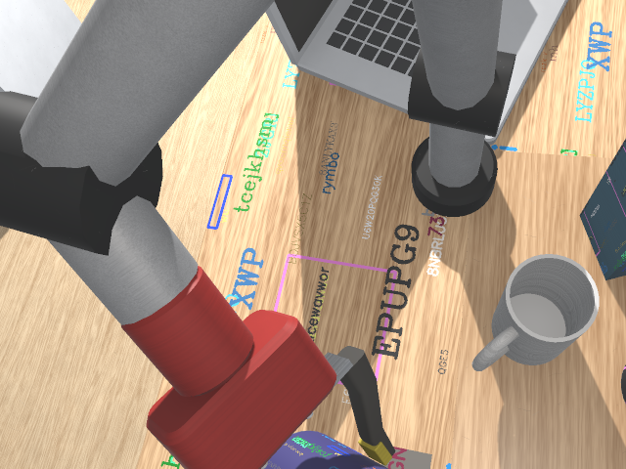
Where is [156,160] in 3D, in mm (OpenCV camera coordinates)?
(-71, -34, 298)

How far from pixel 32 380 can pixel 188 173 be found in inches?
20.87

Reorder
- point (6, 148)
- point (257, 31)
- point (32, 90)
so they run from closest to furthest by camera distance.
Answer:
point (6, 148) → point (32, 90) → point (257, 31)

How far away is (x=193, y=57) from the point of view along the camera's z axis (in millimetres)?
213

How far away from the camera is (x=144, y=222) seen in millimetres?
288

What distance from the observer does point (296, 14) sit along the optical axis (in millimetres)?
634

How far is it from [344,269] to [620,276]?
0.24 m

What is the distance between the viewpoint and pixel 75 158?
24.9 cm

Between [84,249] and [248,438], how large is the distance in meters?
0.12

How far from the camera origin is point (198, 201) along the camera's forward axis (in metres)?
1.41

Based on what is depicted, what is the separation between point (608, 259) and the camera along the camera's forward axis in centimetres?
52.7

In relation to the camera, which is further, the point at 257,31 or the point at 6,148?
the point at 257,31

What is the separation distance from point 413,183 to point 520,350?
18.3cm

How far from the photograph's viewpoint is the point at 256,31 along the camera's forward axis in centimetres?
154.3

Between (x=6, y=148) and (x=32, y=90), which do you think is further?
(x=32, y=90)

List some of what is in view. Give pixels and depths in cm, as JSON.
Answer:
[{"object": "mug", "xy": [543, 309], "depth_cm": 54.4}]

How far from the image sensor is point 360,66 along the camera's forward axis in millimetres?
653

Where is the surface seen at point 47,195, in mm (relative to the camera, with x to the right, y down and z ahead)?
(-103, -15, 256)
